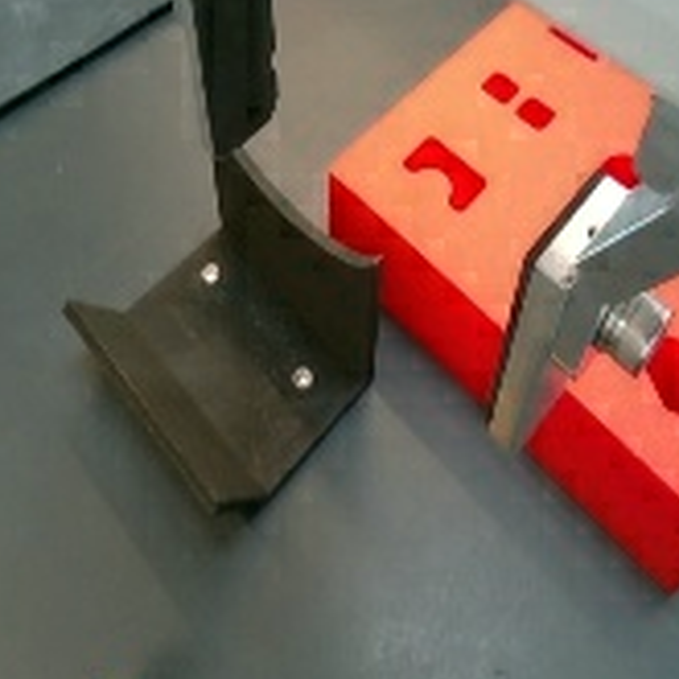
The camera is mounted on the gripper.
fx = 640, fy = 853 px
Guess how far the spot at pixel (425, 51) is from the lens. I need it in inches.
19.0in
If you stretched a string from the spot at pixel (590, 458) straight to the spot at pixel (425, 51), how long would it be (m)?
0.279m
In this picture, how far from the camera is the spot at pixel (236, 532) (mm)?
308mm
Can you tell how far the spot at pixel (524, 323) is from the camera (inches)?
4.5in
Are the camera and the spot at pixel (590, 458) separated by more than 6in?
yes
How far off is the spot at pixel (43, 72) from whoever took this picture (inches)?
17.6in
